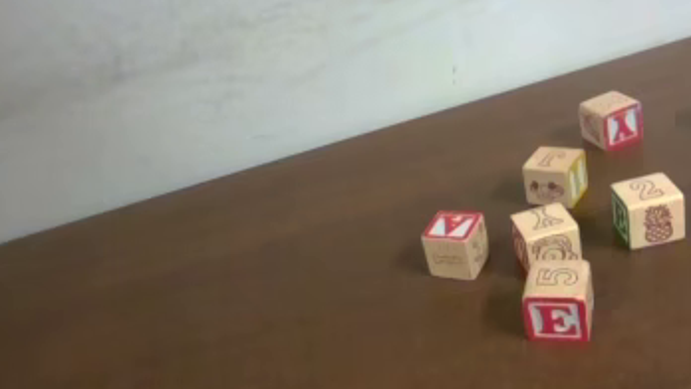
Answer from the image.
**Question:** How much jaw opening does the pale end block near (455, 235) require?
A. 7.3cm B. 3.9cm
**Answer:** B

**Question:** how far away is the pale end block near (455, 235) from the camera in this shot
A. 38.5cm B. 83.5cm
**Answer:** A

